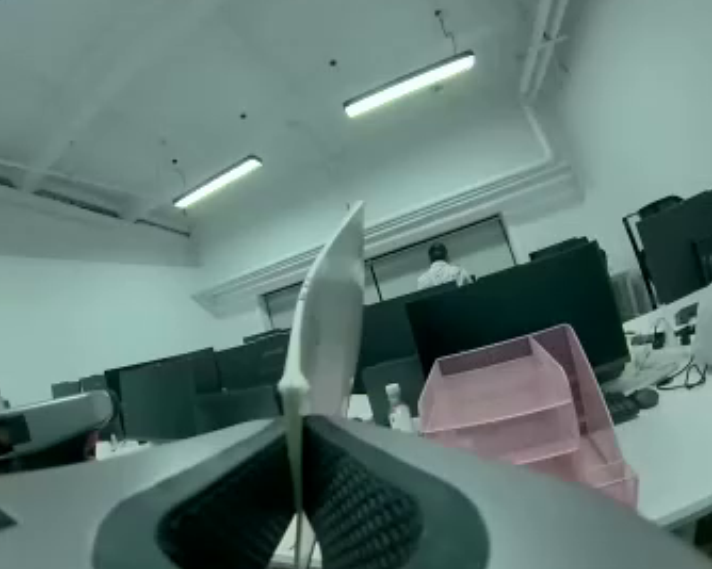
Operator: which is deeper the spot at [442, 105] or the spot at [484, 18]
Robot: spot at [442, 105]
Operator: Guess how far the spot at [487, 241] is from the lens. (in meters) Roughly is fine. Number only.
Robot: 3.9
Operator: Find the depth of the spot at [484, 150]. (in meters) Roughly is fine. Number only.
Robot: 3.4
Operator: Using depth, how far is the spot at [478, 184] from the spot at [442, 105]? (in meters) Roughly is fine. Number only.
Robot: 1.1
